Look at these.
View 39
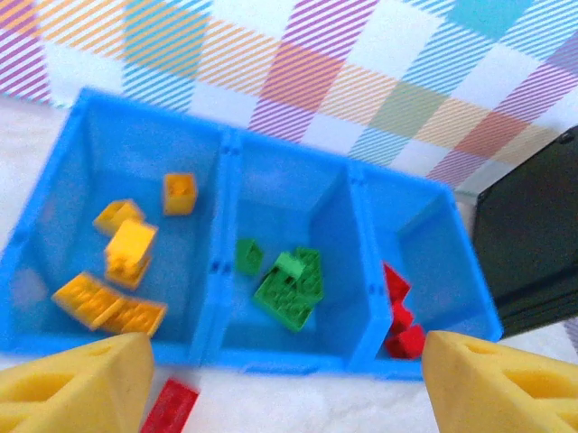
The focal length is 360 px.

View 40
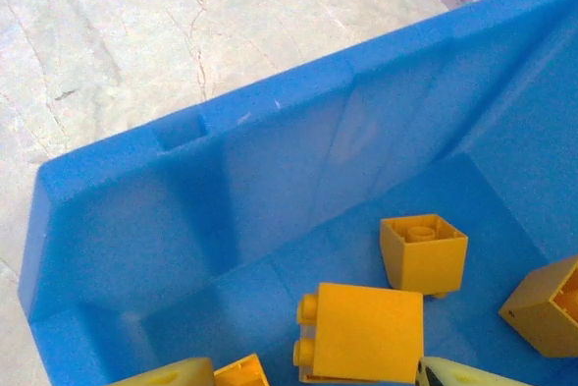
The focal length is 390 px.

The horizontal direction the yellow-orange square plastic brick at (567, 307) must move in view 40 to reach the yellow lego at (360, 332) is left.
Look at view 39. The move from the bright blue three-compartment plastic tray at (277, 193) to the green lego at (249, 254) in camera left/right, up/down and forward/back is 3 cm to the left, 8 cm down and 6 cm back.
